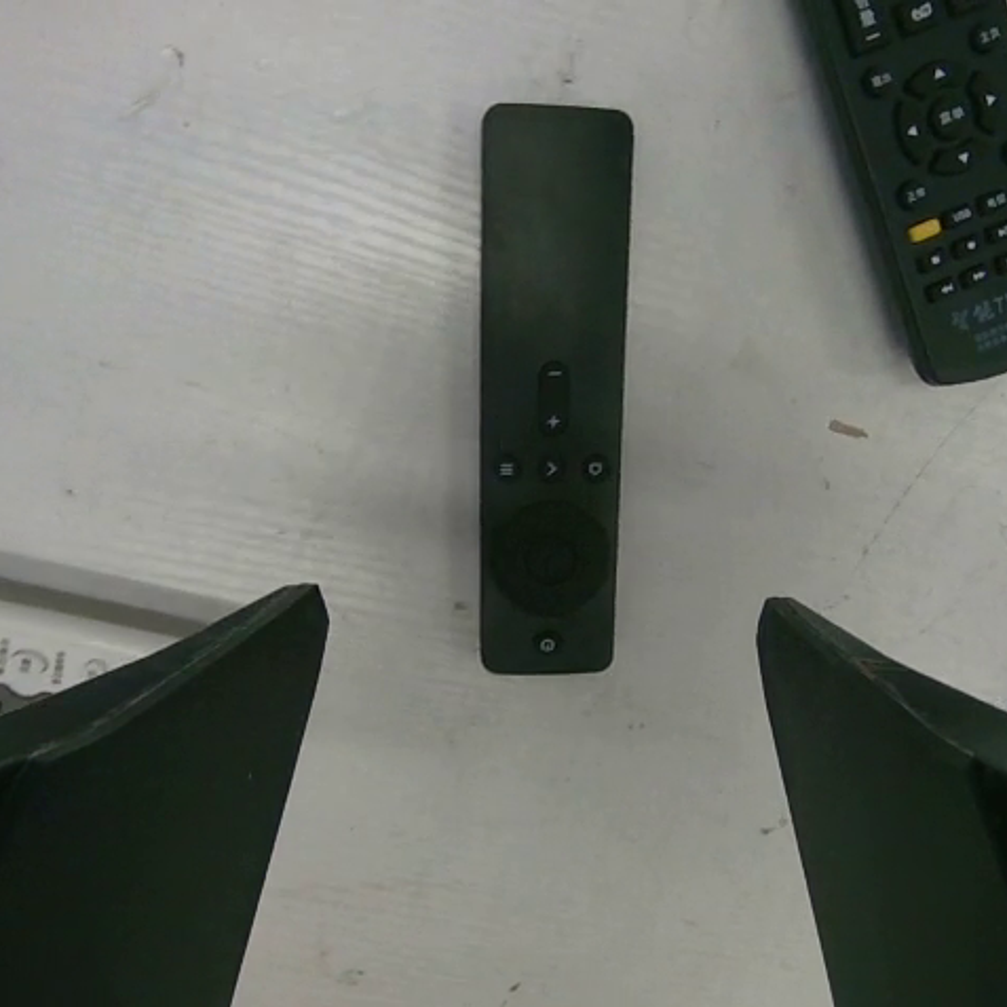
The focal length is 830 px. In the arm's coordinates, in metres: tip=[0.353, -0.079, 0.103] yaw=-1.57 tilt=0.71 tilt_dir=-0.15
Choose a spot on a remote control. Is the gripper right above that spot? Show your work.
Remote control: pixel (554, 159)
Where the gripper would land: (514, 526)
Offset right in the picture ≈ 0.010 m
Offset up in the picture ≈ 0.094 m
Picture right, in the arm's axes = (cos(yaw), sin(yaw)) = (cos(-1.57), sin(-1.57)) = (0.001, -1.000)
Picture up, in the arm's axes = (-sin(yaw), cos(yaw)) = (1.000, 0.001)
Move = offset right × picture right + offset up × picture up = 0.010 × (0.001, -1.000) + 0.094 × (1.000, 0.001) = (0.094, -0.010) m
Goal = tip + move = (0.353, -0.079) + (0.094, -0.010) = (0.447, -0.089) m
Length of the move = √(0.094² + (-0.010)²) = 0.095 m
Lined up (within 0.02 m)? 0.095 ≥ 0.02, so no
